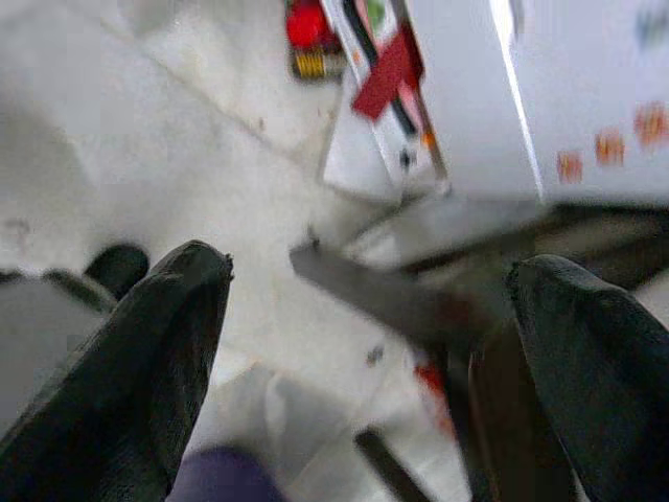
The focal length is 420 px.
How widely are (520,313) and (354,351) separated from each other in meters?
0.639

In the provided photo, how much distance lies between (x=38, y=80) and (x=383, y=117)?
17.41 inches

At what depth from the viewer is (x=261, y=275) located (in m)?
0.652

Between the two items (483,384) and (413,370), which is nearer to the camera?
(483,384)

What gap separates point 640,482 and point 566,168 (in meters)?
0.326

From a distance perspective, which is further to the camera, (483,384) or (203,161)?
(203,161)

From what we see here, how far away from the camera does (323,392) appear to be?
0.716 m

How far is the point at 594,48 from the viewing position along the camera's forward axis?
0.272 m

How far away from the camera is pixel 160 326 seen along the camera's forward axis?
0.216ft

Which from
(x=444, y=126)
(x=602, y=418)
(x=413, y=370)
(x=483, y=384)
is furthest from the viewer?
(x=413, y=370)

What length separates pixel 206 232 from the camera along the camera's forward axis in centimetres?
62.7

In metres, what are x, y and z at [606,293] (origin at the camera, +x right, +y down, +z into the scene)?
(0.049, 0.008, 0.075)

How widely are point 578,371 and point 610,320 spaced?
0.040 feet

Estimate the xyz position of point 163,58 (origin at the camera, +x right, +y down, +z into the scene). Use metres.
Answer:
(-0.229, -0.260, 0.579)

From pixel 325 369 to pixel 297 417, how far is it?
92mm

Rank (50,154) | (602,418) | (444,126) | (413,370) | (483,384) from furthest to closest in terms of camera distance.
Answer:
(413,370) > (50,154) > (444,126) > (483,384) > (602,418)

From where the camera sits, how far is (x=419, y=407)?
2.581 ft

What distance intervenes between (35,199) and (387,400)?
2.043 ft

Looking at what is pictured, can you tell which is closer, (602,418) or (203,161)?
(602,418)

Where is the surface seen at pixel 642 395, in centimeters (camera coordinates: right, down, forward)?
(4.5, 2.1, 6.1)

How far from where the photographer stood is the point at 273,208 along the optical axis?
0.648m

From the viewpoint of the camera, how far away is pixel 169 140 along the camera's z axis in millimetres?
594

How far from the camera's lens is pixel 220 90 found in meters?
0.608
